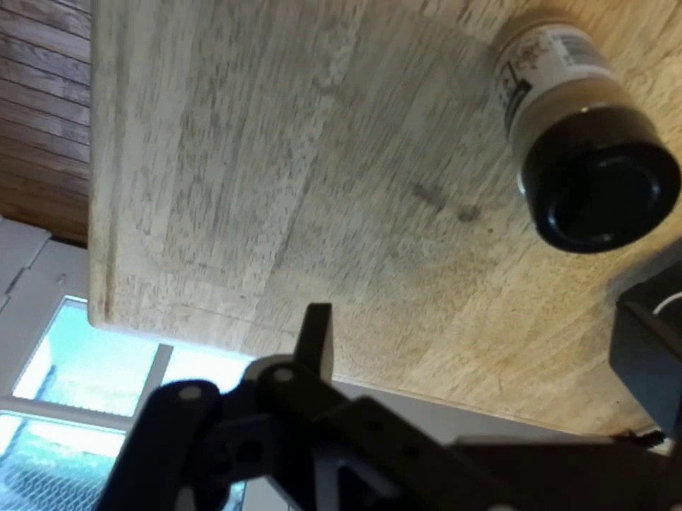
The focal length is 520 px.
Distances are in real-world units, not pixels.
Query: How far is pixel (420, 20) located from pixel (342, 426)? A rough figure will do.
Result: 18cm.
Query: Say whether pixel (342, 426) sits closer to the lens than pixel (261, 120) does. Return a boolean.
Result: True
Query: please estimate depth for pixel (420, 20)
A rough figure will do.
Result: 22cm.
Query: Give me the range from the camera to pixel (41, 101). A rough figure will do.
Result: 130cm.
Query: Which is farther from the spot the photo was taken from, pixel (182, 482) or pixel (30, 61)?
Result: Pixel (30, 61).
